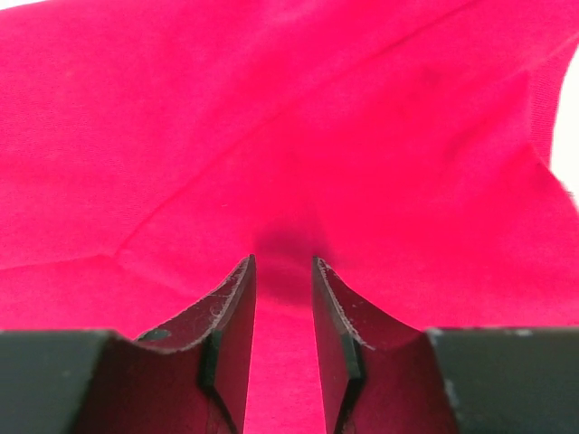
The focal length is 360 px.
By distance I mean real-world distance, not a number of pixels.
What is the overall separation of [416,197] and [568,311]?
0.086m

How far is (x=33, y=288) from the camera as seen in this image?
0.170m

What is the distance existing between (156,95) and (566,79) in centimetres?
18.8

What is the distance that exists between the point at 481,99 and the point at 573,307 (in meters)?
0.103

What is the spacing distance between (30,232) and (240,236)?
0.325 ft

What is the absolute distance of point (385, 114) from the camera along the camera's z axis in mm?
149

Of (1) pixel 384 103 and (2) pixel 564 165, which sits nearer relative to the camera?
(1) pixel 384 103

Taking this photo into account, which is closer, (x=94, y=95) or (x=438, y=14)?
(x=438, y=14)

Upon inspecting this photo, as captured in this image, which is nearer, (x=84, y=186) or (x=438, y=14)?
(x=438, y=14)

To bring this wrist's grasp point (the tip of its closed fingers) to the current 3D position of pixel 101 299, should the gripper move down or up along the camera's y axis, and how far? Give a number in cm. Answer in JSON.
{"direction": "down", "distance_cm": 1.9}

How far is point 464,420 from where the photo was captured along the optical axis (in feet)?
0.099

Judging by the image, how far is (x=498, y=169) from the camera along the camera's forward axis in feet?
0.502

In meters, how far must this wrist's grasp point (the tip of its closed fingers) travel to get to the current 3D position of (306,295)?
0.027

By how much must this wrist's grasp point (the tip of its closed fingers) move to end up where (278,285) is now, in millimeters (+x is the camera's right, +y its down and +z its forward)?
(-3, 11, 18)

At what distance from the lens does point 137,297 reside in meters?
0.172

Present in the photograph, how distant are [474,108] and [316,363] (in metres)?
0.141

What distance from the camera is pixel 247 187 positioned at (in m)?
0.157

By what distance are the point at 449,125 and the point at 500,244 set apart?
5.9 centimetres

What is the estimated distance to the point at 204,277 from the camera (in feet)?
0.544

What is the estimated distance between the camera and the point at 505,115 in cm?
15.0

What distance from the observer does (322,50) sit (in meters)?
0.142

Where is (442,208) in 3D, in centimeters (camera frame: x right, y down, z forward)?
(7.0, -0.4, 15.8)

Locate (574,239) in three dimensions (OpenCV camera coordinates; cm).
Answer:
(12.8, 1.0, 15.7)

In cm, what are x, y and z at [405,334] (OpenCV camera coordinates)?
(2.4, 2.4, 7.2)

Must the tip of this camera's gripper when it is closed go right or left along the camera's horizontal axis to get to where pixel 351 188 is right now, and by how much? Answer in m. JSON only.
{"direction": "right", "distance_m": 0.030}
